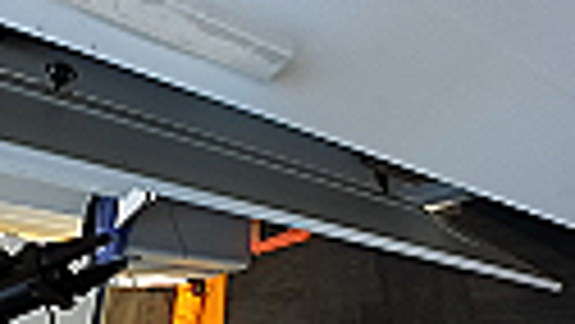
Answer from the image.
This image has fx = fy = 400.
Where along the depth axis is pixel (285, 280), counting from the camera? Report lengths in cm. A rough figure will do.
about 161 cm
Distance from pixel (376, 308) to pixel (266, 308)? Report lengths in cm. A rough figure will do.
about 58 cm
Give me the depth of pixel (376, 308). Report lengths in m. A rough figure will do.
about 1.22 m
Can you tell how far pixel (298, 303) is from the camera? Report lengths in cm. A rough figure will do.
about 150 cm
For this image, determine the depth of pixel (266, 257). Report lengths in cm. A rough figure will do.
about 176 cm
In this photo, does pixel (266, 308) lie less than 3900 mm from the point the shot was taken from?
yes
